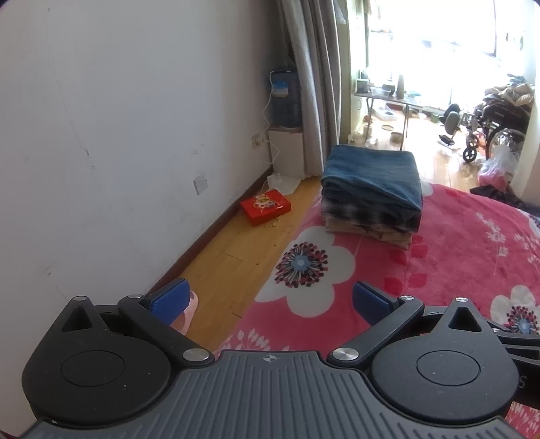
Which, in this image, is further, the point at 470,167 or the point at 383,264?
the point at 470,167

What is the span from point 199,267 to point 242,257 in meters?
0.208

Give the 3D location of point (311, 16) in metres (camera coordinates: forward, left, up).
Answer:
(1.061, -0.231, 1.160)

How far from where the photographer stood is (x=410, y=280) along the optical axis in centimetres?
45.0

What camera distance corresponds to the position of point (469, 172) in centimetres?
158.5

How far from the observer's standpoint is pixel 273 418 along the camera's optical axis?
0.124 ft

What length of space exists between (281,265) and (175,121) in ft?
2.371

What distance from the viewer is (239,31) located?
100.2 centimetres

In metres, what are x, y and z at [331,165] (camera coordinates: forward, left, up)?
(0.557, -0.140, 0.128)

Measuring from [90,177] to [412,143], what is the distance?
2.383 meters

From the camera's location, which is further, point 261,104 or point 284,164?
point 284,164

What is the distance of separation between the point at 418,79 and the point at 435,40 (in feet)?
1.805

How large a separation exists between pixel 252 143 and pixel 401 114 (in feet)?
6.285

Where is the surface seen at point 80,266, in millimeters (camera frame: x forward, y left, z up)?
(657, 638, -151)

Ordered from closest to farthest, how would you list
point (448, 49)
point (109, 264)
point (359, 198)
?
point (359, 198) < point (109, 264) < point (448, 49)

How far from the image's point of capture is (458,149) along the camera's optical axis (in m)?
1.786

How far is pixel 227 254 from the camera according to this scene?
3.858 ft

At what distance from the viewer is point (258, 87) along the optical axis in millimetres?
1288

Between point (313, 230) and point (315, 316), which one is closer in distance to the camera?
point (315, 316)

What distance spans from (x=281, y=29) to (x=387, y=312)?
1.608 metres

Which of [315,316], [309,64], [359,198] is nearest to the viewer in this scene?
[315,316]

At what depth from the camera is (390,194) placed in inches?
18.52

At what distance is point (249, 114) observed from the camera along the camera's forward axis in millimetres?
1296
